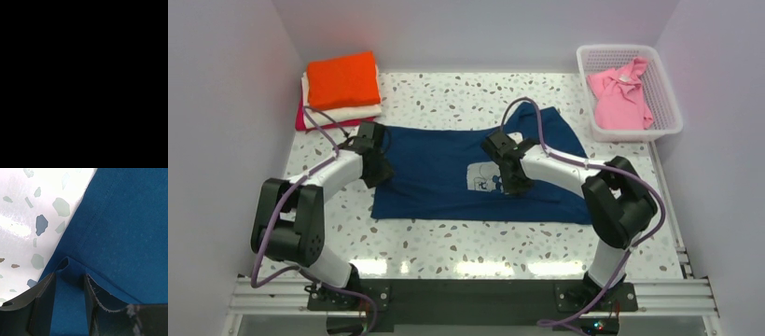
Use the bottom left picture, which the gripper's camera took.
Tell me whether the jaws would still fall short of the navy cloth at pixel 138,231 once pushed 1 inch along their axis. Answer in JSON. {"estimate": true}
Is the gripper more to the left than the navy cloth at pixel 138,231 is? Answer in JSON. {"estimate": true}
